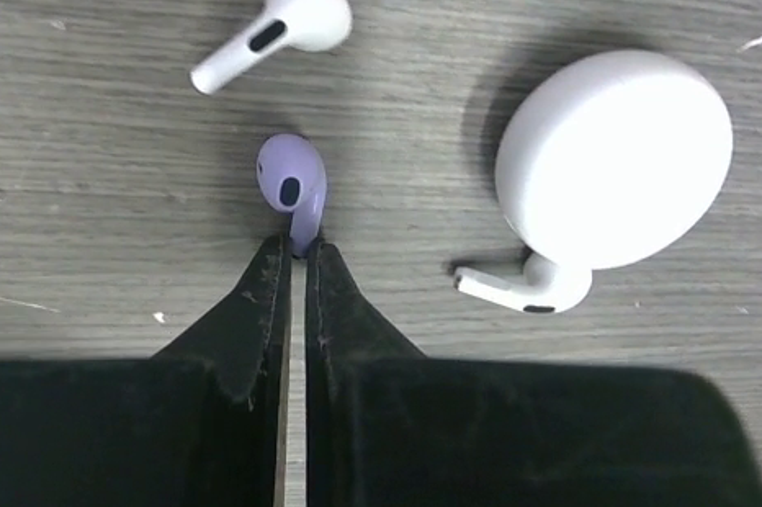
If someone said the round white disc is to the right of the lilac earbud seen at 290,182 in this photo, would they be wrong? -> No.
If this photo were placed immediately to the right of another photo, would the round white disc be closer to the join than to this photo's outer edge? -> No.
